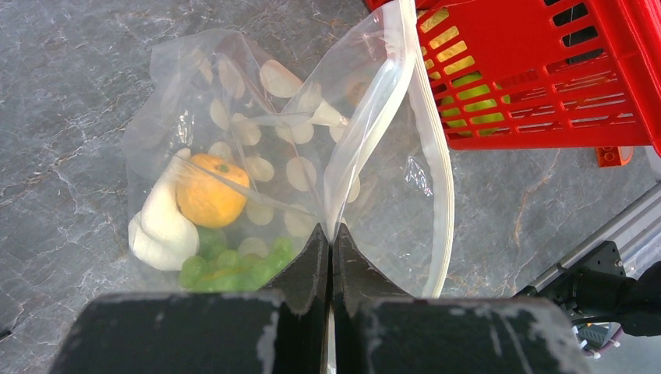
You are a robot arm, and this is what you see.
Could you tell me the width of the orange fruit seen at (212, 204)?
My estimate is 5.7 cm.
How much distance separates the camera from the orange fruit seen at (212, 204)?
28.1 cm or so.
